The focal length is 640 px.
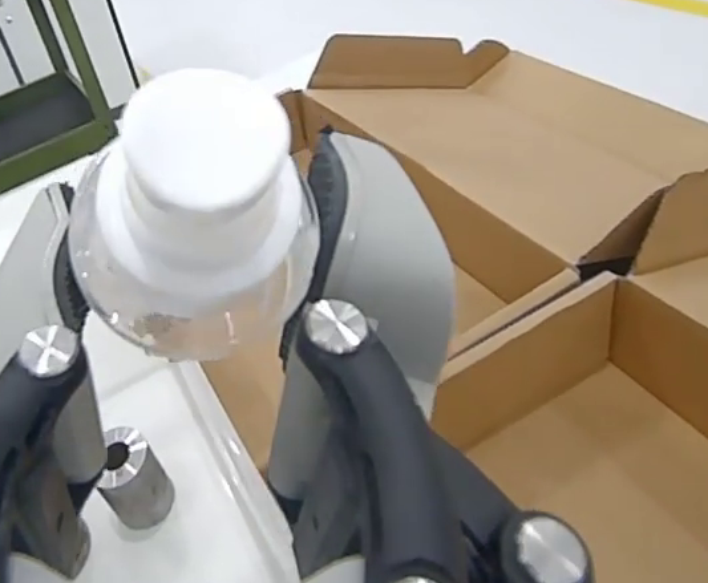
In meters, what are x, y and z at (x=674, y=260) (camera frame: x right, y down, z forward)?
(0.171, -0.018, 0.389)

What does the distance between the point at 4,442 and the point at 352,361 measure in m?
0.045

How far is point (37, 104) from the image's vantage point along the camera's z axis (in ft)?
4.148

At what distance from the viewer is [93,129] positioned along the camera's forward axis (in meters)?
1.057

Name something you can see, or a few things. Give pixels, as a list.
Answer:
- bottle (186,203)

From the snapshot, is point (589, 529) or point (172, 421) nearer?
point (589, 529)

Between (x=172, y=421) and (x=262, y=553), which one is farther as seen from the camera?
(x=172, y=421)

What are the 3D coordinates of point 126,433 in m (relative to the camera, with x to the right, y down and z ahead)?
(-0.134, 0.084, 0.365)

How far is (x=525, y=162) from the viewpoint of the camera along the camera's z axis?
20.05 inches

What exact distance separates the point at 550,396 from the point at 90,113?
42.04 inches

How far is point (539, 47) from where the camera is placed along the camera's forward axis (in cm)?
194.6

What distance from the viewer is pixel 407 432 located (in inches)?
3.25

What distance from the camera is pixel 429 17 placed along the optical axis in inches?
88.33

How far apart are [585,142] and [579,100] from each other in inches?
2.29

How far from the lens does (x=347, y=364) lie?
8.8cm

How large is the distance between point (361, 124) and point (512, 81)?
227 mm

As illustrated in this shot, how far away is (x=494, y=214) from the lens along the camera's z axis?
0.422m
